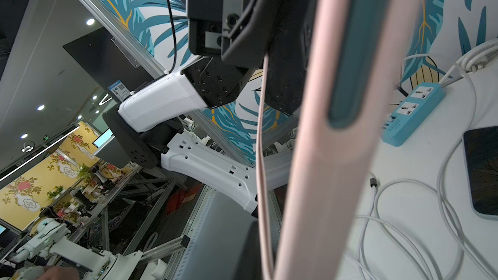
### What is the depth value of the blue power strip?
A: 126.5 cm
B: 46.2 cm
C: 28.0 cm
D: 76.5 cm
B

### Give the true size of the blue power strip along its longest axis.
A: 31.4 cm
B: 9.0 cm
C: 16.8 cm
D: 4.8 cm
C

